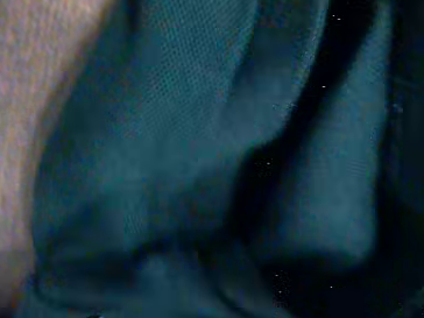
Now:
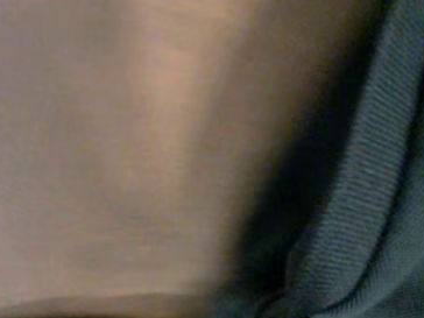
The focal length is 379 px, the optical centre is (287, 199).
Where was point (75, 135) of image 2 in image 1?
out of view
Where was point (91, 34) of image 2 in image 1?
out of view
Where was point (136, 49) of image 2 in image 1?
out of view
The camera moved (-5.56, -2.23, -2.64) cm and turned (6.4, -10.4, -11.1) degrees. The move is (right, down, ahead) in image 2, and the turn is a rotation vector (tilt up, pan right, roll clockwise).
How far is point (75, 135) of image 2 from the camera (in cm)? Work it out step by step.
Match in image 1: out of view, so can't triangulate
Depth ~ 16.5 cm
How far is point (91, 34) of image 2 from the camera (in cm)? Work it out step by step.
Match in image 1: out of view, so can't triangulate
Depth ~ 14.6 cm
